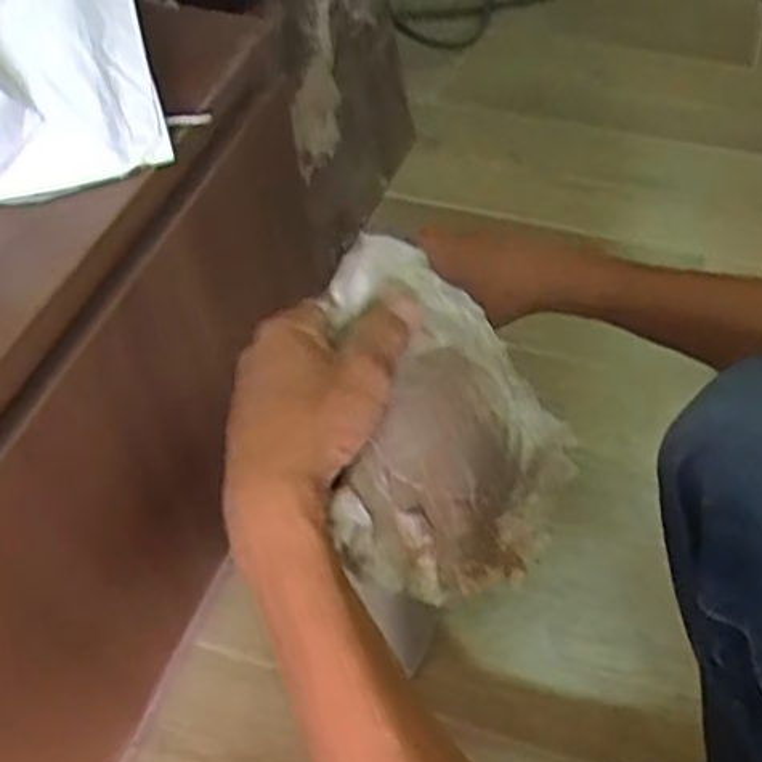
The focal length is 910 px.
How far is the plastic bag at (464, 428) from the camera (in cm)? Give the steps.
Edges: (407, 241), (410, 674)
Actual size ≈ 21.9 cm
Apparent size = sqrt((410 - 407)^2 + (674 - 241)^2) = 433 px
Distance from the camera = focal length * actual size / apparent size = 910 * 21.9 / 433 = 46.0 cm
